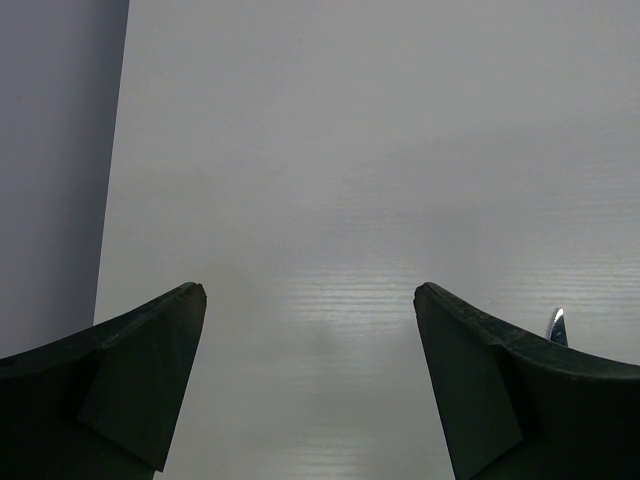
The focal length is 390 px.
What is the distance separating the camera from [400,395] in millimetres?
243

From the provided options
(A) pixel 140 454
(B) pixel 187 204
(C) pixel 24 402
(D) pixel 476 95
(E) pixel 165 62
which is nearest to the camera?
(C) pixel 24 402

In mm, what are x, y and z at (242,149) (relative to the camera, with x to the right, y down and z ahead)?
(-62, -74, 301)

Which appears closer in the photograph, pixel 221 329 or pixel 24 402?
pixel 24 402

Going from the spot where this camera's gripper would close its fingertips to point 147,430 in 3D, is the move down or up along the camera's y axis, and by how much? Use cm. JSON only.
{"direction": "down", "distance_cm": 3.3}

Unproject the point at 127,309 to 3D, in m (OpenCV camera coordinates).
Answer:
(-0.145, 0.047, 0.289)

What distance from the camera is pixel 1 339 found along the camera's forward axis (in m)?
0.257

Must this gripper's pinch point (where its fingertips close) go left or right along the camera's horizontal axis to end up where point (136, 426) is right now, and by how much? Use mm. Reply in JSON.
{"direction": "left", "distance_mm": 41}

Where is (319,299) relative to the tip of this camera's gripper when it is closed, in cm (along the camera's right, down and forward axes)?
(0.4, 2.0, 11.6)

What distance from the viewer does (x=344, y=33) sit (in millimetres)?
308

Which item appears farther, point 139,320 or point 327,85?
point 327,85

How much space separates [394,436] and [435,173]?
0.569ft

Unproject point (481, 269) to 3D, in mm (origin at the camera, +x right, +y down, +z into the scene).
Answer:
(102, 15, 251)

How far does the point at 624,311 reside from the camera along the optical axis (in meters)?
0.231

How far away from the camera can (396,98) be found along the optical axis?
288 mm

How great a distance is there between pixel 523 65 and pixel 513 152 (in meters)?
0.067

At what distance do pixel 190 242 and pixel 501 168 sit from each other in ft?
0.745

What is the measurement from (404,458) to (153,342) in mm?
190

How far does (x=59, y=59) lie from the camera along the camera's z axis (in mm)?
311

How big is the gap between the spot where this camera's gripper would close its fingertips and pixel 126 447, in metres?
0.077

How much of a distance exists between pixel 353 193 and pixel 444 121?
0.272ft

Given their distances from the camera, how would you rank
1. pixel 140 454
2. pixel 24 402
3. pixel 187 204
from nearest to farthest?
1. pixel 24 402
2. pixel 140 454
3. pixel 187 204

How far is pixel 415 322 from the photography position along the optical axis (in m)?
0.251

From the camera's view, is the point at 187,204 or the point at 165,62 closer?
the point at 187,204

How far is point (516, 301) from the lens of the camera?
24.3 centimetres

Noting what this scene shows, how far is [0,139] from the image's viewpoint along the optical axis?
0.260m

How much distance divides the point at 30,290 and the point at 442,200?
29.7 centimetres
